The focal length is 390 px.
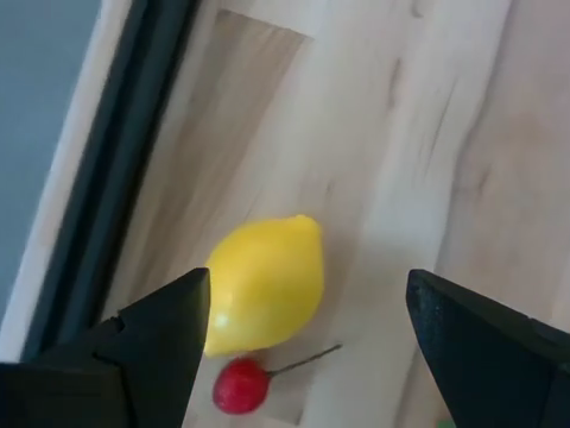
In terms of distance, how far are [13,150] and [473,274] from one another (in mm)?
210

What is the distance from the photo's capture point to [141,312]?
0.247ft

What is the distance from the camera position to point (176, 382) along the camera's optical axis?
0.259 ft

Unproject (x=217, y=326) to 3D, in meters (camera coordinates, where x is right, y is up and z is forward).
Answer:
(-0.023, -0.038, 0.130)

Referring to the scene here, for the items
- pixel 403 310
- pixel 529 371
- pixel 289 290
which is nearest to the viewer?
pixel 529 371

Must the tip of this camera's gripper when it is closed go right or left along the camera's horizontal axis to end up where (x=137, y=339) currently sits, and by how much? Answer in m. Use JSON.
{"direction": "left", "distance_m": 0.032}

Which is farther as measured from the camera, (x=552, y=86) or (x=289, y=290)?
(x=552, y=86)

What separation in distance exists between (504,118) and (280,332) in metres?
0.130

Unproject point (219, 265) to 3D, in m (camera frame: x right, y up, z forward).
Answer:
(-0.023, -0.018, 0.134)

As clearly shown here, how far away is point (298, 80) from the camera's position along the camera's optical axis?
0.168 meters

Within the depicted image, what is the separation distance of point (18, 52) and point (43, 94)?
2.3cm

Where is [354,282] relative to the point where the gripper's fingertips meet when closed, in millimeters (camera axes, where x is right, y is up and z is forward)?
(23, -9, 57)

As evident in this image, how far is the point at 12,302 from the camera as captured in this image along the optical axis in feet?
0.534

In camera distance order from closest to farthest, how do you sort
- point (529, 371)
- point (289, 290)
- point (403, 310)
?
point (529, 371)
point (289, 290)
point (403, 310)

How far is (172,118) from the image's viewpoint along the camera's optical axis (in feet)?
0.550

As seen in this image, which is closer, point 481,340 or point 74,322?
point 481,340

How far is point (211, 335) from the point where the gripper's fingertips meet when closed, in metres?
0.045

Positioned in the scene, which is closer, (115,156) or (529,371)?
(529,371)

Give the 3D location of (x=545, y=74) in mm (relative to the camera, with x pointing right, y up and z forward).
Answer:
(112, 60, 167)

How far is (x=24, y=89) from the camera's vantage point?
16.9 cm

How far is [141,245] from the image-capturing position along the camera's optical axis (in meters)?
0.167

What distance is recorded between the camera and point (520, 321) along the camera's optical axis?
74mm

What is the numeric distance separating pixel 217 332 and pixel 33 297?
0.275 feet

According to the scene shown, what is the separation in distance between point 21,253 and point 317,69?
0.154 metres

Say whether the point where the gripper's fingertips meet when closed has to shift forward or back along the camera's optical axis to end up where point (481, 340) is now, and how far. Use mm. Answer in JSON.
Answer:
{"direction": "back", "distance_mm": 35}

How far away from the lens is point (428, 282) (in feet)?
0.315

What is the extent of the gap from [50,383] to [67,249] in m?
0.124
